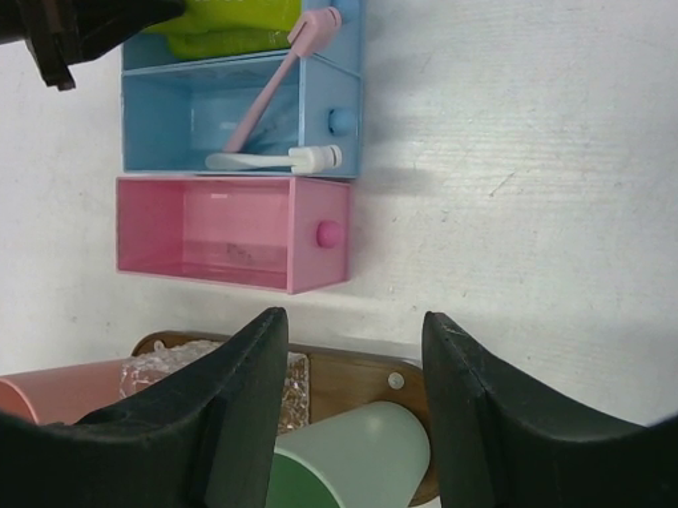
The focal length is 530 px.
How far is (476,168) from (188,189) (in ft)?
0.81

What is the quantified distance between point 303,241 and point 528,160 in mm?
152

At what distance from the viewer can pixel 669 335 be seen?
0.961ft

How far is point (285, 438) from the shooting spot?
10.18 inches

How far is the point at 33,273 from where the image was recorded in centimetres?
58.8

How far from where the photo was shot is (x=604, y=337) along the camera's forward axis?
310 mm

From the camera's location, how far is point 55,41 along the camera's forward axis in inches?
11.50

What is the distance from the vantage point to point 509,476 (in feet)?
0.21

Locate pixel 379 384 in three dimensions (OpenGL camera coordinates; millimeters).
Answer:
(28, -89, -356)

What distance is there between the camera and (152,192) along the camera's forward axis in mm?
432

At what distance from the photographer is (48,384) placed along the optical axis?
35.5 cm

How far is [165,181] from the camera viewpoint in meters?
0.41

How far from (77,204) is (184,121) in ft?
0.58

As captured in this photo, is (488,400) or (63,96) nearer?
(488,400)

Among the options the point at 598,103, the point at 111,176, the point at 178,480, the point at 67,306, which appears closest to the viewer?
the point at 178,480

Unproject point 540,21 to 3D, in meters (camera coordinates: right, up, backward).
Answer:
(0.126, 0.145, -0.319)

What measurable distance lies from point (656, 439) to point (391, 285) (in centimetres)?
34.1

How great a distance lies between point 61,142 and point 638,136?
52.9cm

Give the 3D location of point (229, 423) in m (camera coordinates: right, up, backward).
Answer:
(-0.017, -0.027, -0.084)

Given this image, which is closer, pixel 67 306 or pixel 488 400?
pixel 488 400

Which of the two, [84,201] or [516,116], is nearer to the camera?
[516,116]

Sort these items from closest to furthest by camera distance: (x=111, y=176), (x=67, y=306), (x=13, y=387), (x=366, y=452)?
(x=366, y=452) → (x=13, y=387) → (x=111, y=176) → (x=67, y=306)

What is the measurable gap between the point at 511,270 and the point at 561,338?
53 mm
